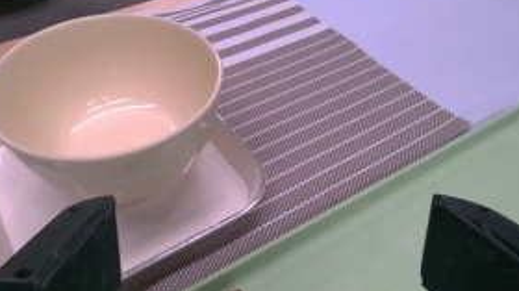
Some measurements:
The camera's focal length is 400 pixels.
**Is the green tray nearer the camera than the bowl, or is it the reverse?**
the green tray

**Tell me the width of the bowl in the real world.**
roughly 4.7 in

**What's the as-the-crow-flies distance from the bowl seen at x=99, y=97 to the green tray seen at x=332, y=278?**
roughly 7.1 in

